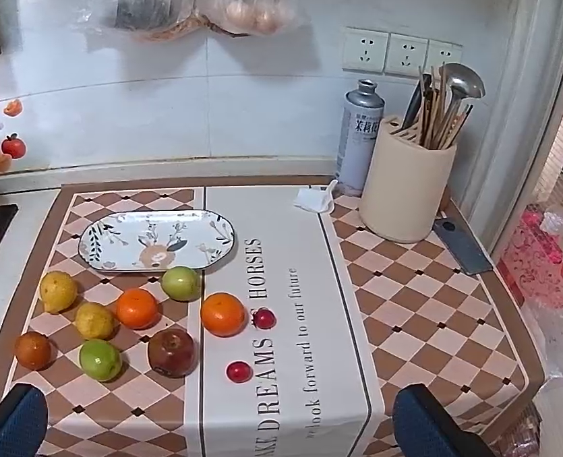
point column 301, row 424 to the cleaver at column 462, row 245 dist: 19.6 inches
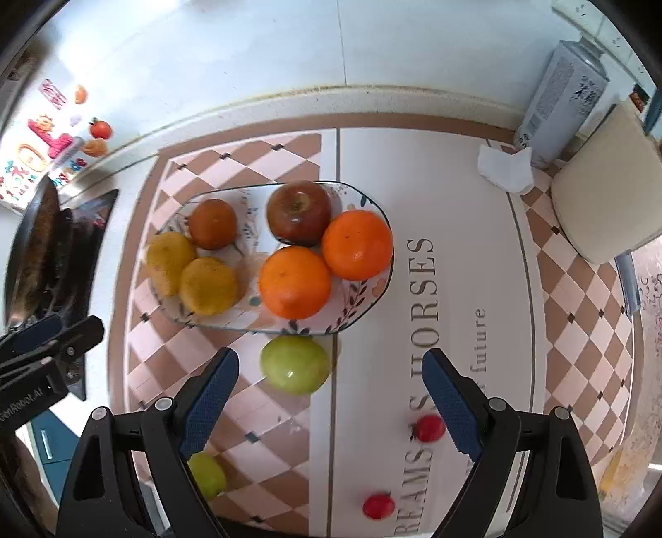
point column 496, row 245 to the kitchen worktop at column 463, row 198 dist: 2.7 inches
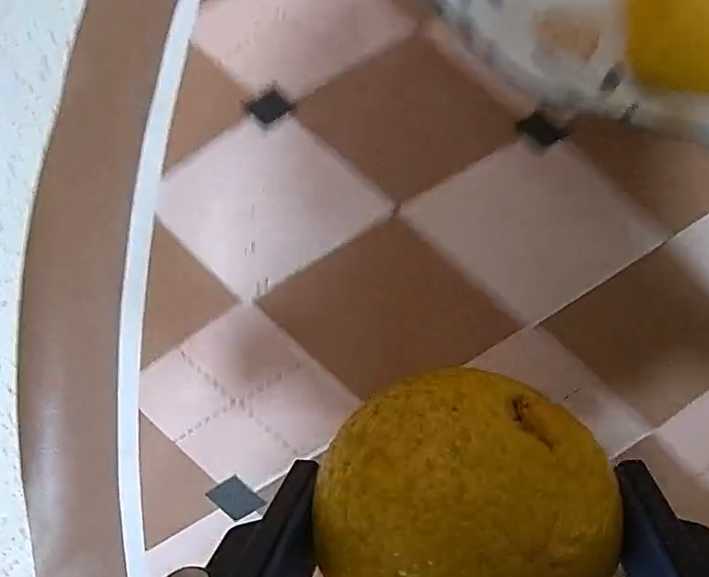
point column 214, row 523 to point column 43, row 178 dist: 5.1 inches
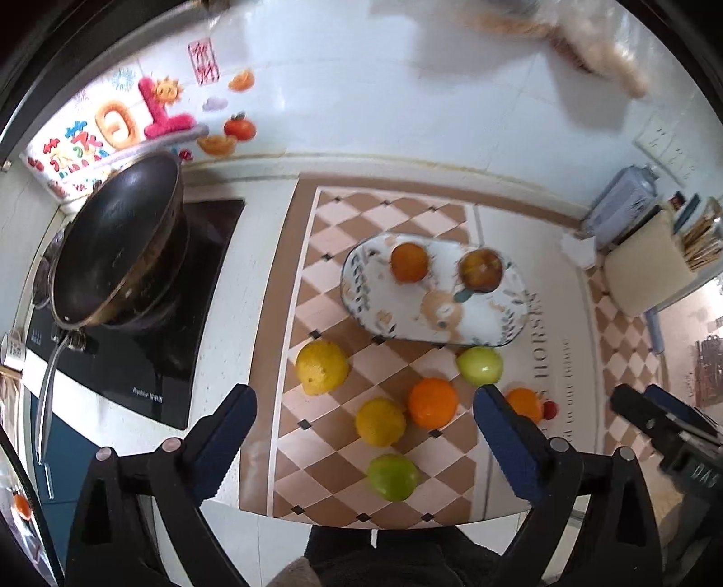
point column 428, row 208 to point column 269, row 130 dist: 12.1 inches
